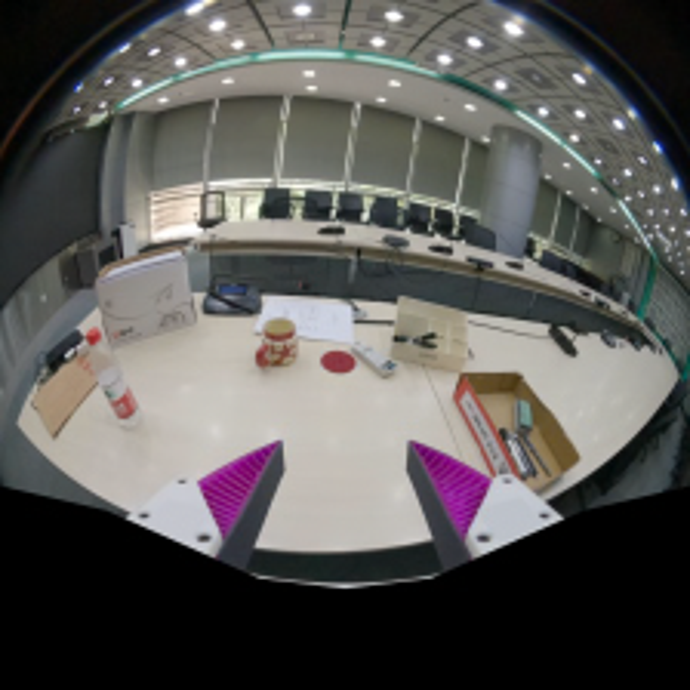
Which is closer: the surface at (235,445), the surface at (146,334)?
=> the surface at (235,445)
Who's closer to the camera, the surface at (155,294) or the surface at (519,247)?
=> the surface at (155,294)
Is the surface at (451,328) or is the surface at (278,183) the farther one from the camera?
=> the surface at (278,183)
How long would a straight line from the surface at (146,334) to the surface at (155,294) be? In centimeters, please.
=> 13.4 centimeters
